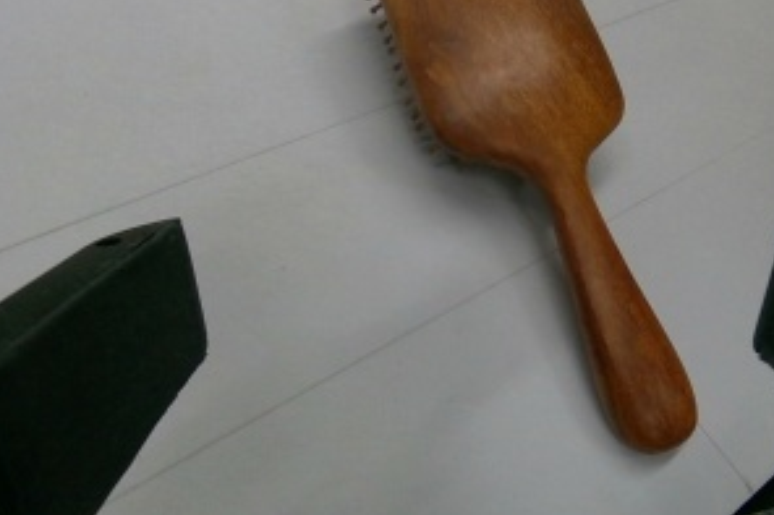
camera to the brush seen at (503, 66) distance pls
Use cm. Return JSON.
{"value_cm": 20.5}

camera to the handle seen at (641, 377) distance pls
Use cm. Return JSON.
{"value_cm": 18.3}

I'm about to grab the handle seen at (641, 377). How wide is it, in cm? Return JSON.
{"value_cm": 2.4}

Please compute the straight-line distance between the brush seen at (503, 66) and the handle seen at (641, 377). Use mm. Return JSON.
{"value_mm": 119}

